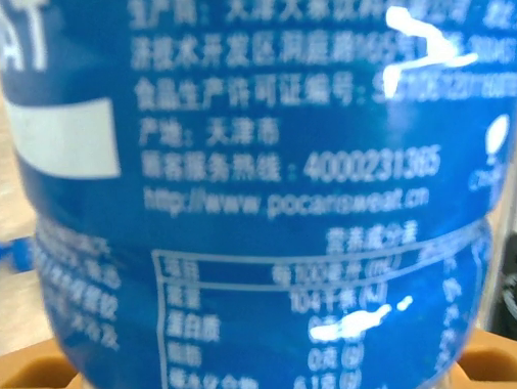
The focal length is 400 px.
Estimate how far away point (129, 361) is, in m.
0.052
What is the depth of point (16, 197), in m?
0.426
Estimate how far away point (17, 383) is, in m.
0.063
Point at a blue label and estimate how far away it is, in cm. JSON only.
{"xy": [265, 195], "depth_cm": 4.6}
